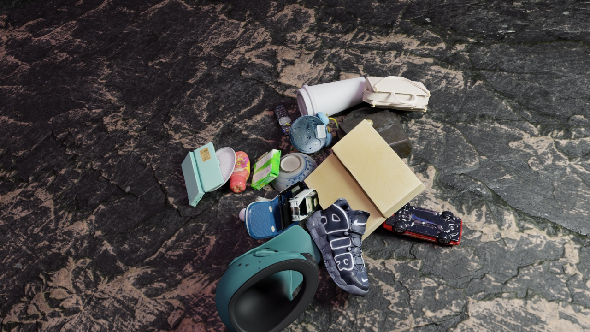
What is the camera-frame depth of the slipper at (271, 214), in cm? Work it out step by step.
Edges: (291, 189), (250, 236)
Physical span parallel to the image plane ≈ 16.0 cm
Span in pixels = sqrt((291 - 250)^2 + (236 - 189)^2) = 62 px
Focal length ≈ 420 px
Depth = focal length * physical span / span in pixels = 420 * 16.0 / 62 = 108.4 cm
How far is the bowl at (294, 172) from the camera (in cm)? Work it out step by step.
Edges: (271, 182), (315, 161)
Physical span parallel to the image plane ≈ 14.8 cm
Span in pixels = sqrt((315 - 271)^2 + (182 - 161)^2) = 49 px
Depth = focal length * physical span / span in pixels = 420 * 14.8 / 49 = 126.9 cm
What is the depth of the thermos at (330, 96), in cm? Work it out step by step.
Edges: (297, 102), (362, 93)
Physical span parallel to the image plane ≈ 21.8 cm
Span in pixels = sqrt((362 - 297)^2 + (102 - 93)^2) = 66 px
Depth = focal length * physical span / span in pixels = 420 * 21.8 / 66 = 138.7 cm
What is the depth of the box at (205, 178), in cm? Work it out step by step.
Edges: (211, 142), (192, 206)
Physical span parallel to the image plane ≈ 20.9 cm
Span in pixels = sqrt((211 - 192)^2 + (206 - 142)^2) = 67 px
Depth = focal length * physical span / span in pixels = 420 * 20.9 / 67 = 131.0 cm
